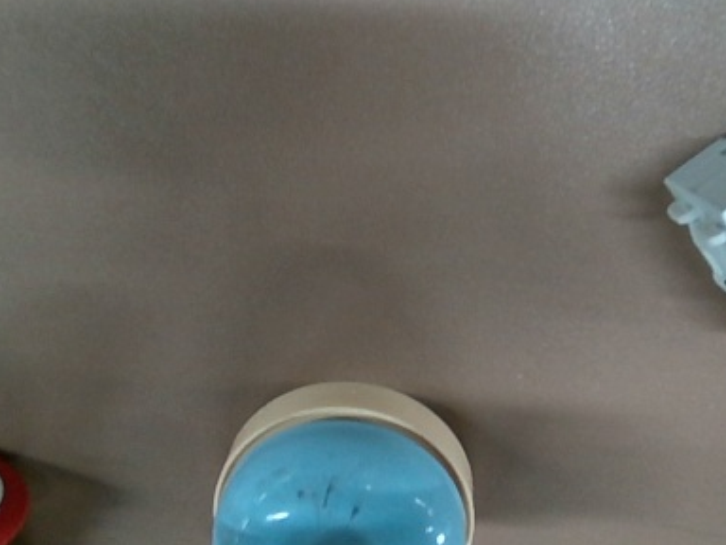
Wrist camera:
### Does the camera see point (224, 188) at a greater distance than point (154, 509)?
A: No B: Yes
A

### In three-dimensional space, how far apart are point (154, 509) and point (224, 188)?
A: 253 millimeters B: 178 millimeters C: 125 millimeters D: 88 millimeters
D

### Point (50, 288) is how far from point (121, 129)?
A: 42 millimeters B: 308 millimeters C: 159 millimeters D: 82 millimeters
A

